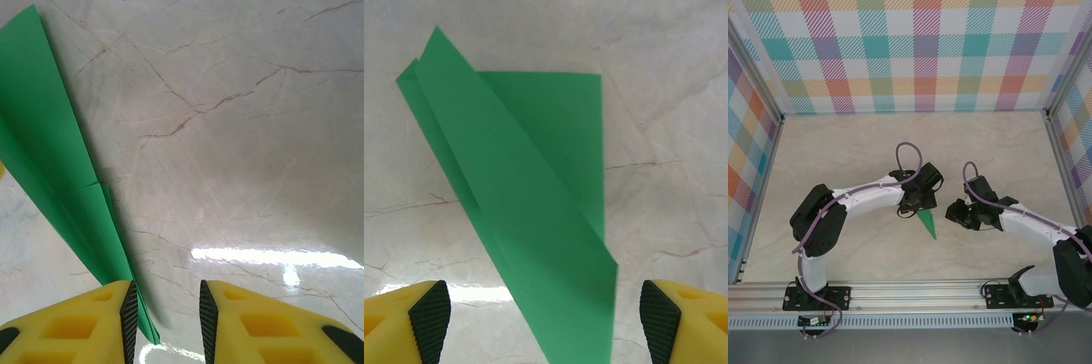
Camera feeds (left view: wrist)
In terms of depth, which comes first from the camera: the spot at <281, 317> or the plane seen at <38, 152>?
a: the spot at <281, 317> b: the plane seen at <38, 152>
a: the spot at <281, 317>
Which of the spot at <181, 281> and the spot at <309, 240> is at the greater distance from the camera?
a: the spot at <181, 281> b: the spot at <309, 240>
a: the spot at <181, 281>
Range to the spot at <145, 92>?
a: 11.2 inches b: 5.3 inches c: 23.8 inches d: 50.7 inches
b: 5.3 inches
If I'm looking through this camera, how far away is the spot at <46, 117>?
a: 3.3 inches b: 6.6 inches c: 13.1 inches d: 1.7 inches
b: 6.6 inches
